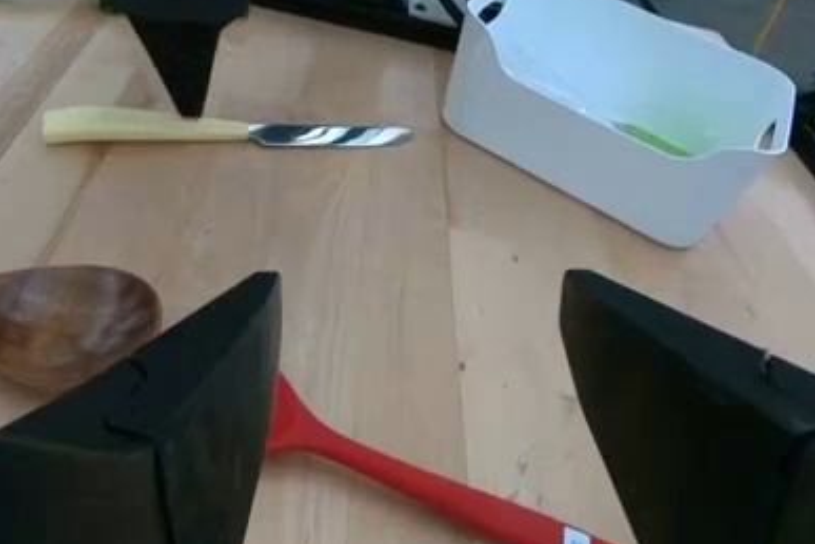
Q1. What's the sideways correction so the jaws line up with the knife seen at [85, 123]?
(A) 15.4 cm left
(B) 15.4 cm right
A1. A

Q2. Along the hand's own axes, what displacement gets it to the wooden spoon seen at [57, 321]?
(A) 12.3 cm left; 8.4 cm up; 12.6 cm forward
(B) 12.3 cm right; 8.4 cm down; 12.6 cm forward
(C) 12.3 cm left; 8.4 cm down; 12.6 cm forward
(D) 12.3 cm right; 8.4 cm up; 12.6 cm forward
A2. C

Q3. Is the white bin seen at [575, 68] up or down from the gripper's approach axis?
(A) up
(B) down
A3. B

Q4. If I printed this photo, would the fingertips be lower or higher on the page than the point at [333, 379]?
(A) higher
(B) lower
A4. A

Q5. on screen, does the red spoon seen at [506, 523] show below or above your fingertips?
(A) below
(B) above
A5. A

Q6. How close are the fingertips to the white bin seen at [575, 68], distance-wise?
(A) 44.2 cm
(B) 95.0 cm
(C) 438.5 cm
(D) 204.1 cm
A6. A

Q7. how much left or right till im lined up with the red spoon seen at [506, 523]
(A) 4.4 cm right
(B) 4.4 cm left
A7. A

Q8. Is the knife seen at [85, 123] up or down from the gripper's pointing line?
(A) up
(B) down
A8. B

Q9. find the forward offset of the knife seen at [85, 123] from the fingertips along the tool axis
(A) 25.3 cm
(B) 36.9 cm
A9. A

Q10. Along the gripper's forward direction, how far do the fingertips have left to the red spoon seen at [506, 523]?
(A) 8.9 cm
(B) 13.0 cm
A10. A

